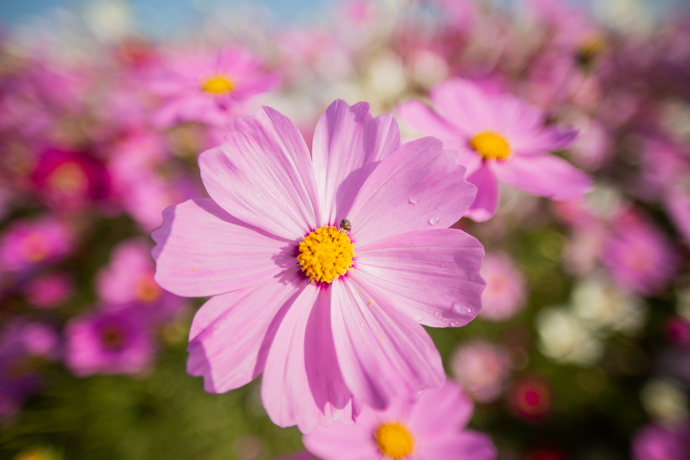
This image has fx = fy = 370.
> Judging from the image, how far is the flower petal at x=306, y=368 from the yellow flower disc at x=326, y=254? Reply in plain English.
Best guess: 2.6 cm.
> what depth is the pink cosmos flower at x=320, y=268 at
Reply in plain English.
Somewhere near 8.7 cm.
> If you stretched a string from the spot at pixel x=213, y=215 straight to the pink cosmos flower at x=320, y=268, how long would it be? Reply in plain English.
The distance is about 2.7 cm.
